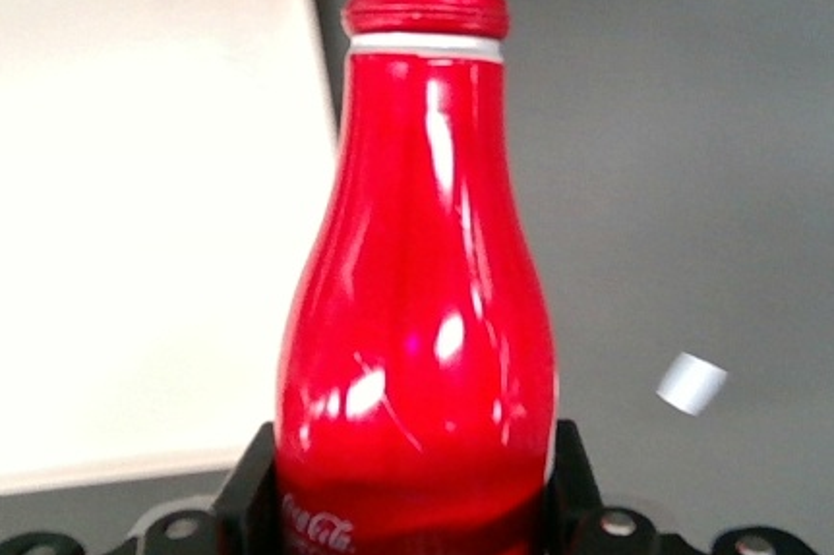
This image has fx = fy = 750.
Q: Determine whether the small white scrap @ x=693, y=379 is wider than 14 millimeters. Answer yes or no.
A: yes
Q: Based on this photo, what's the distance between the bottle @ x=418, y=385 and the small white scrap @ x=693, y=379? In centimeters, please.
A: 30.2
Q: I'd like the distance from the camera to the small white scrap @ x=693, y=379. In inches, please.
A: 15.2
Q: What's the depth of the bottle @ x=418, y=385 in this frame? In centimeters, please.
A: 12.1
